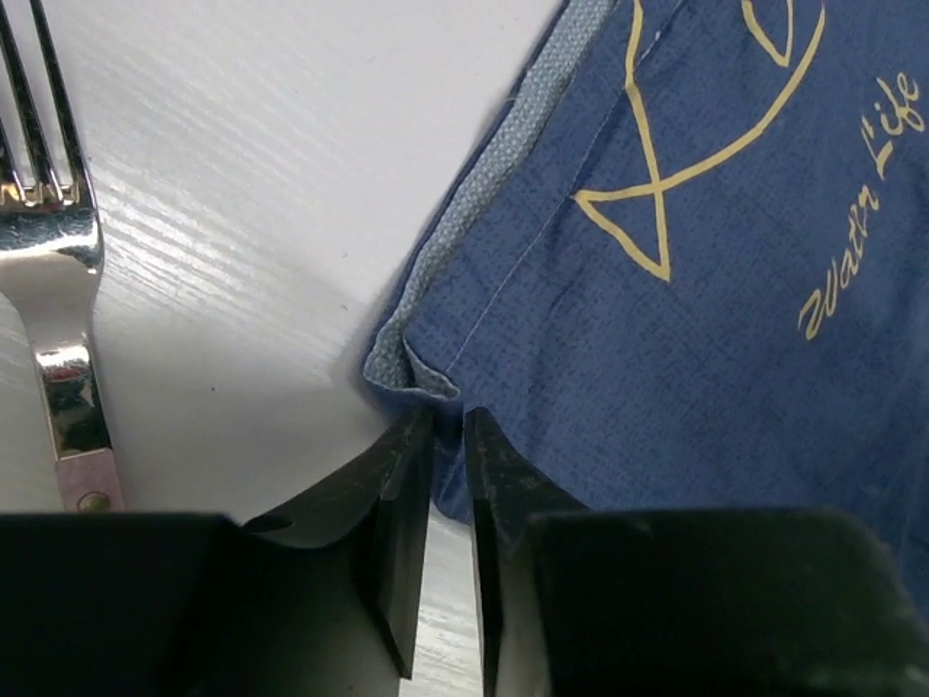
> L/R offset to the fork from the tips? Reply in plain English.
Probably 9.1 cm to the left.
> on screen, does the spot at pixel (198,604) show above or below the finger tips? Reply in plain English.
The spot at pixel (198,604) appears below the finger tips in the image.
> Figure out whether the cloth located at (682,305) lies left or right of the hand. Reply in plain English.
Easy: right.
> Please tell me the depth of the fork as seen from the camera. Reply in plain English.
I'd estimate 12.9 cm.
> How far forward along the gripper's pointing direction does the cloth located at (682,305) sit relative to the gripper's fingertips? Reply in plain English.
Still 6.7 cm.
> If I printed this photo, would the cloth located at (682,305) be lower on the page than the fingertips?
No.
